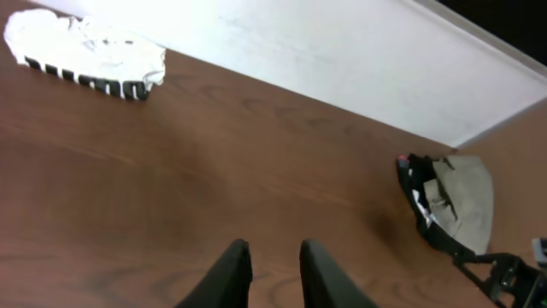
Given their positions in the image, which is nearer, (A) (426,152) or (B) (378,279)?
(B) (378,279)

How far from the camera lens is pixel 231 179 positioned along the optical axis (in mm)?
629

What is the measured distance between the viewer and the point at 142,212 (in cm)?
51.5

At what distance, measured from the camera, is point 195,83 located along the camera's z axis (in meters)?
0.718

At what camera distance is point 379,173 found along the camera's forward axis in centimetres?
85.3

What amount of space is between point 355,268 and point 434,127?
25.52 inches

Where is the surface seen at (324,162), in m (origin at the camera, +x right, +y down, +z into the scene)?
(0.137, 0.022, 0.779)

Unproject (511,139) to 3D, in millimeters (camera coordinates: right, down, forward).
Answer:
(807, -50, 939)

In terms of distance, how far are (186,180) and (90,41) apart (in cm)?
37.1

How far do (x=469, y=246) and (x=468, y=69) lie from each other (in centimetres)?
49.6

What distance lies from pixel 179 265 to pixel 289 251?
0.747ft

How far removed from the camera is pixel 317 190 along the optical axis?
2.357 ft

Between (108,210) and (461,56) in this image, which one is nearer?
(108,210)

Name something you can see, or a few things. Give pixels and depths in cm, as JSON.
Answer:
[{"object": "white wall", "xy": [343, 59], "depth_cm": 76.1}, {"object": "clothes", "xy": [85, 56], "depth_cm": 58.0}]

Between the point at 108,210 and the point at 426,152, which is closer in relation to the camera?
the point at 108,210

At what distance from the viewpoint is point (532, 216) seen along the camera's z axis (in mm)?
835

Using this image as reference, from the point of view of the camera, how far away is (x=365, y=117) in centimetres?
96.6

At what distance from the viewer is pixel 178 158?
59.7 centimetres
